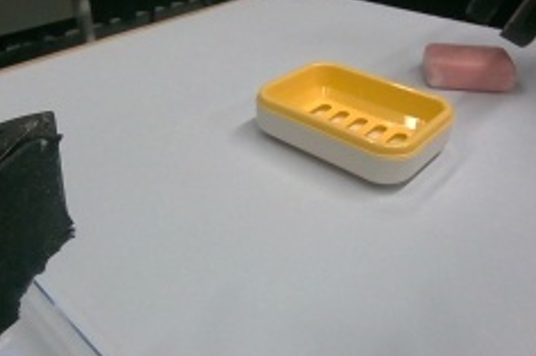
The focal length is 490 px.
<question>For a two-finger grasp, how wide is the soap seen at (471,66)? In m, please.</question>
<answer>0.04 m.</answer>
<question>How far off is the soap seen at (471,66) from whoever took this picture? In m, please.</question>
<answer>0.45 m.</answer>
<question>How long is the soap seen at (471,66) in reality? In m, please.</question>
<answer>0.08 m.</answer>
